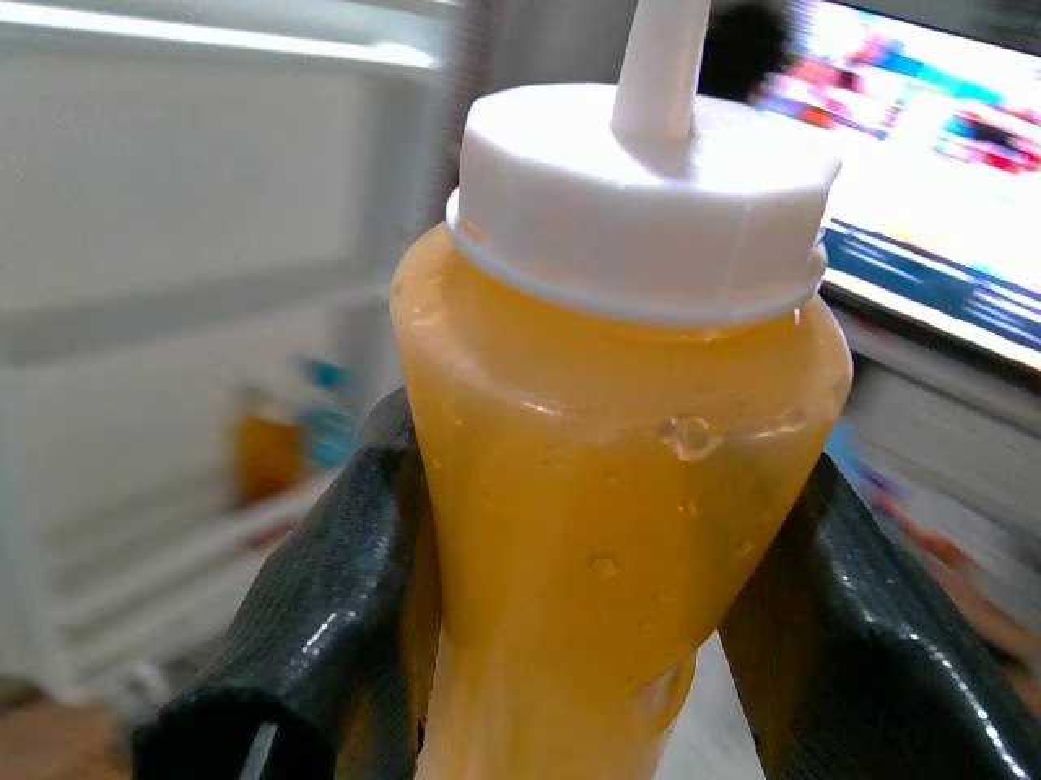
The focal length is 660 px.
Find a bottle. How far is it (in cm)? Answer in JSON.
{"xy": [623, 348], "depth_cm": 5.7}
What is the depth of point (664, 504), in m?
0.058
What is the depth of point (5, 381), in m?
0.443
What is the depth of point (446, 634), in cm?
7.9
